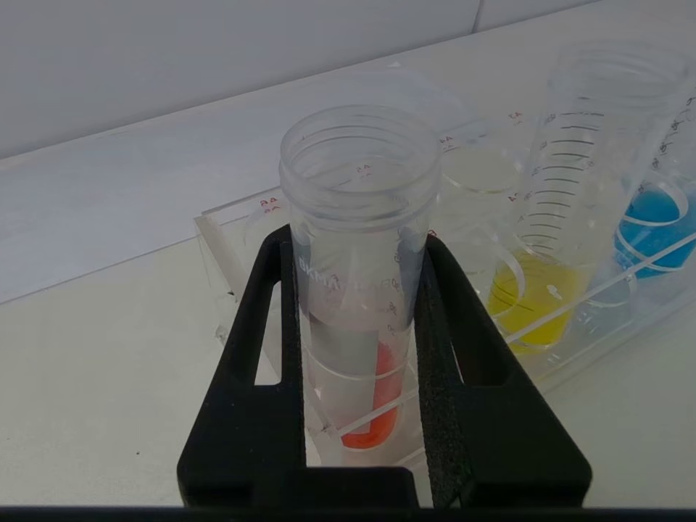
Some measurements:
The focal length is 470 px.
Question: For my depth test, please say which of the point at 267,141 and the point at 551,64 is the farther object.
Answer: The point at 551,64

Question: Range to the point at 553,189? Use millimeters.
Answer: 151 mm

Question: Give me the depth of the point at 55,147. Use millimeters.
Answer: 271 mm

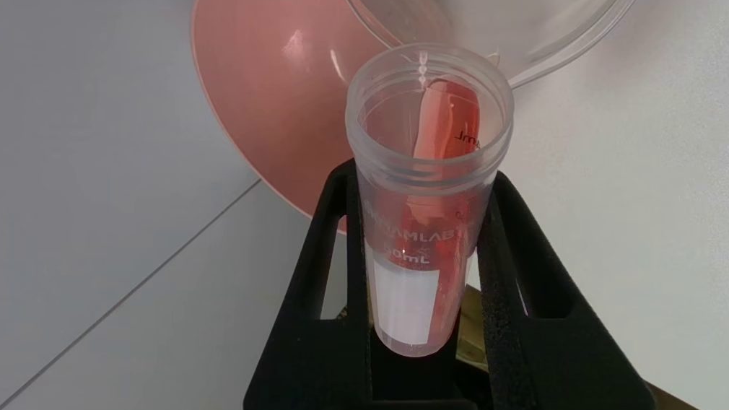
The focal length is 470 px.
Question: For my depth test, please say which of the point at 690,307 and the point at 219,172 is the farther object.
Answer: The point at 219,172

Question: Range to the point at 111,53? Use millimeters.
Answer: 271 mm

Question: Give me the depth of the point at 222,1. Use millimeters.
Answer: 218 mm

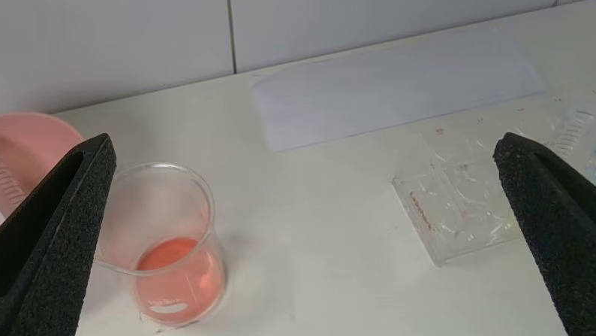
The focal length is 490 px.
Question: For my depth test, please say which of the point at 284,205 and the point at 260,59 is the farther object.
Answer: The point at 260,59

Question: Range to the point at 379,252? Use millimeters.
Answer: 406 mm

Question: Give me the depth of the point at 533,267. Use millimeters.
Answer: 404 mm

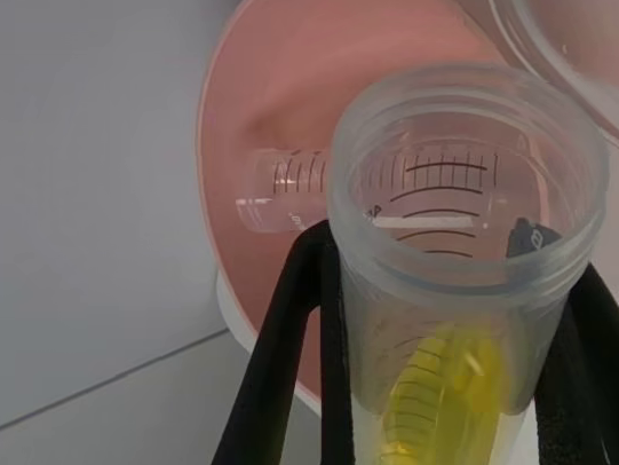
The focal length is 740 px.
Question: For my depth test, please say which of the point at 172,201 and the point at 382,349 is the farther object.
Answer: The point at 172,201

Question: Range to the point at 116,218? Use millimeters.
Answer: 356 mm

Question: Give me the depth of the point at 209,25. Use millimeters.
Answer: 338 mm

